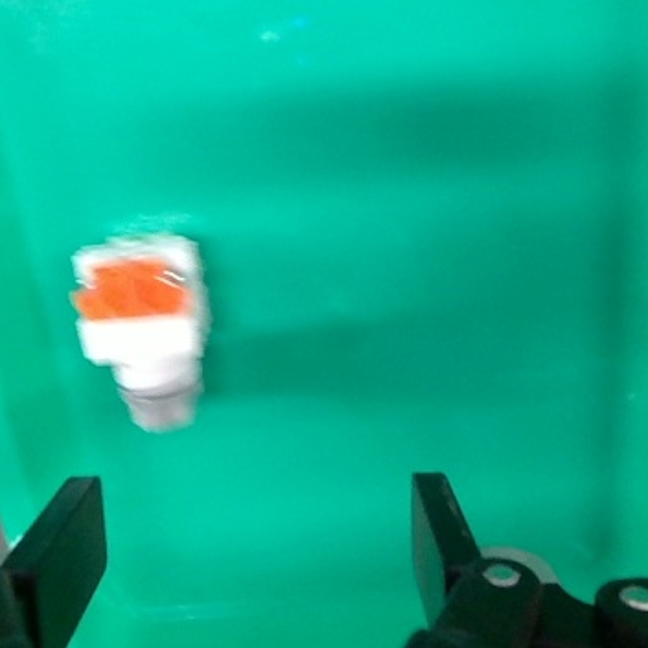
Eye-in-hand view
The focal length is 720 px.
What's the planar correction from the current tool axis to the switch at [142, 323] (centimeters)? 4.2 to the left, 3.8 up
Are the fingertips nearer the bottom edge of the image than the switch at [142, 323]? yes
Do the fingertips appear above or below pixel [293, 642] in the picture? above
